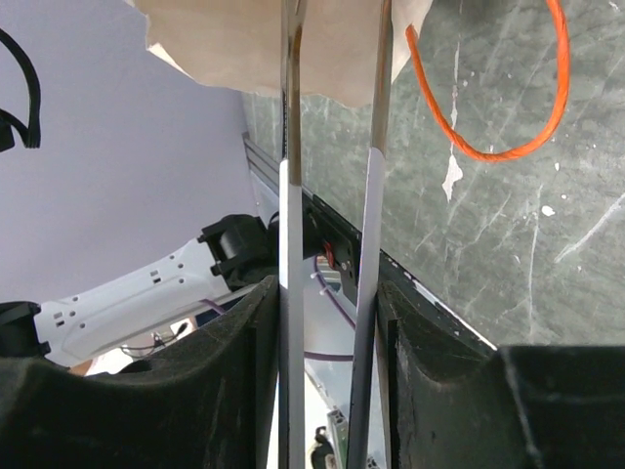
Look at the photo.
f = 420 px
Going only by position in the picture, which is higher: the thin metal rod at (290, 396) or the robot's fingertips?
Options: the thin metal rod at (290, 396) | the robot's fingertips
the robot's fingertips

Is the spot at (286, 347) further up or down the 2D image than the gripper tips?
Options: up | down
down

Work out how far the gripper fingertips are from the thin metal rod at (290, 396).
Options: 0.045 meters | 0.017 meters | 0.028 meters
0.045 meters

